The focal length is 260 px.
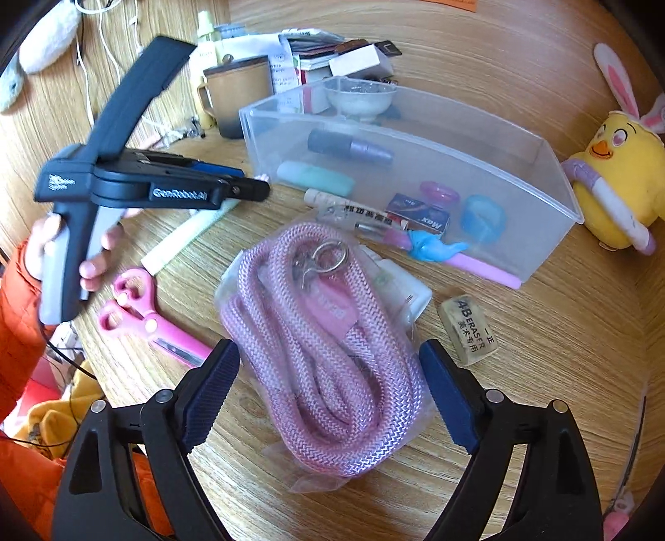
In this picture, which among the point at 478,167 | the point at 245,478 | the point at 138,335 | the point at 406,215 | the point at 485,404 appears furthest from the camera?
the point at 406,215

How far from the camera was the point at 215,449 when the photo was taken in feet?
0.332

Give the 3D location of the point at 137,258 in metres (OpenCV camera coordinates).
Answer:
(-0.168, -0.016, 0.182)

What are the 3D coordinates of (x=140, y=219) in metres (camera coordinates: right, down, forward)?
(-0.200, -0.061, 0.216)

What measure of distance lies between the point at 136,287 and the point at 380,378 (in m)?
0.185

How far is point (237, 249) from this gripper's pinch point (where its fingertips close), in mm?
102

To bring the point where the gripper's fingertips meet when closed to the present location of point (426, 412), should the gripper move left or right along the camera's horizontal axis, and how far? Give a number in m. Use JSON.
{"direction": "right", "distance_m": 0.049}

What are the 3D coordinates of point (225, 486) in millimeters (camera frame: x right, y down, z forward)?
(-51, 105, 89)

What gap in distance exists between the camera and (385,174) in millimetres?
158

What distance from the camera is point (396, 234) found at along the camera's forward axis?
13.3 cm

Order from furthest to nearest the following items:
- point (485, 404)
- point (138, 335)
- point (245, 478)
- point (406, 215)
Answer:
1. point (406, 215)
2. point (138, 335)
3. point (245, 478)
4. point (485, 404)

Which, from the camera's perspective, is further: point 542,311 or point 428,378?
point 542,311

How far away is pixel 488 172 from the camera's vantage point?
4.49 inches

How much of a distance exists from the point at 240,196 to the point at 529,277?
0.773 ft

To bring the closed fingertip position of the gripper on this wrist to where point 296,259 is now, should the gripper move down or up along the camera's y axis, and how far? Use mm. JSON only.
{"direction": "up", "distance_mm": 45}

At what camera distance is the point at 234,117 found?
10.88 inches

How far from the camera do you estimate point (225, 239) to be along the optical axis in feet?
0.620

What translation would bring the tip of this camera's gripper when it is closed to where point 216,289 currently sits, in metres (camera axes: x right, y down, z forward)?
(-0.075, -0.028, 0.032)

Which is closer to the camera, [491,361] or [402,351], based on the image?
[402,351]

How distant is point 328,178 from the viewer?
0.190 metres

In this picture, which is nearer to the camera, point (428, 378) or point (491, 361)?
point (428, 378)

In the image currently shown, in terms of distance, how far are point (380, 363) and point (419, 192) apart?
4.47 inches

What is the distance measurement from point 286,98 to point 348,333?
0.219 meters

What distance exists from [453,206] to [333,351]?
117mm

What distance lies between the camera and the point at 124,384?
0.117m

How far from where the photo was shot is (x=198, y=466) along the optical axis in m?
0.094
